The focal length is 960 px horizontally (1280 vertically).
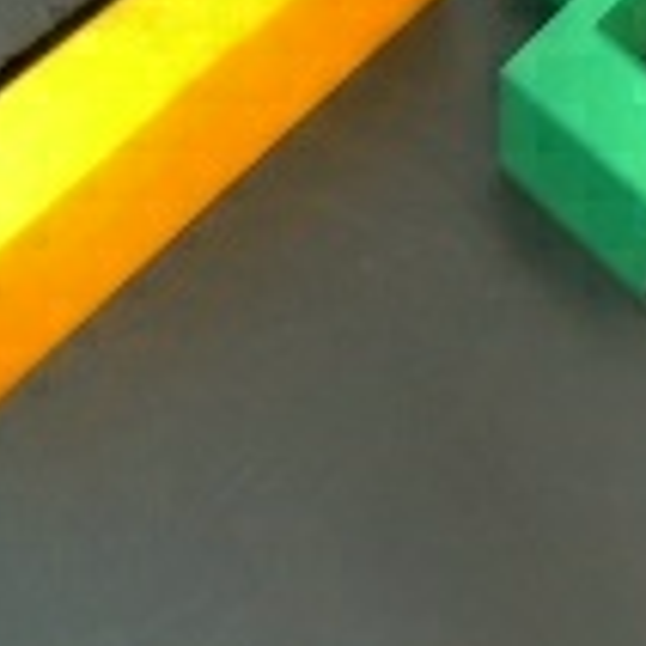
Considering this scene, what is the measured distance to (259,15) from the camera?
0.274 meters

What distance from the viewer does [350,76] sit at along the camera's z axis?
0.311 m

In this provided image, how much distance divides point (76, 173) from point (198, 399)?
55 mm

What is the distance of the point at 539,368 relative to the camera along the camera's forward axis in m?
0.254

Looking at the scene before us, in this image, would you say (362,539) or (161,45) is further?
(161,45)

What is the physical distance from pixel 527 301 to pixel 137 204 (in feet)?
0.364

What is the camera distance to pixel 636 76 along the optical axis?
0.841 feet

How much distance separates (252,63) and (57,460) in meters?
0.098

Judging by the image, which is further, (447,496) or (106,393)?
(106,393)

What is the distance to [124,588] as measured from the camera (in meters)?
0.242

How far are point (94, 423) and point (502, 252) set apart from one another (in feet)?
0.388

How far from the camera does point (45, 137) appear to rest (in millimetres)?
262

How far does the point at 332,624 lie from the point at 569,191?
0.111 m

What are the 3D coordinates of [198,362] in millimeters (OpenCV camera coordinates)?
(-34, 8, 269)

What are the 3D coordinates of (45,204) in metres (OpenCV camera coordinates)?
(-0.070, -0.023, 0.251)

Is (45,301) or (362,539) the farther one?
(45,301)

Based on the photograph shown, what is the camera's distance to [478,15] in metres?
0.317

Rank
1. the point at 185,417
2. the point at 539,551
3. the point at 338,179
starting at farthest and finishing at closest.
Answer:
the point at 338,179 > the point at 185,417 > the point at 539,551

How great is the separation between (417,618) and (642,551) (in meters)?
0.056

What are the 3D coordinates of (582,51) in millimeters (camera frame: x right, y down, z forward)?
(73, -58, 262)

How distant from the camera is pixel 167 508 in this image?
0.250 m

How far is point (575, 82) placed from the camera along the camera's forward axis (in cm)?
25.7

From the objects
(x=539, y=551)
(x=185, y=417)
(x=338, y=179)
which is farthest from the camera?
(x=338, y=179)
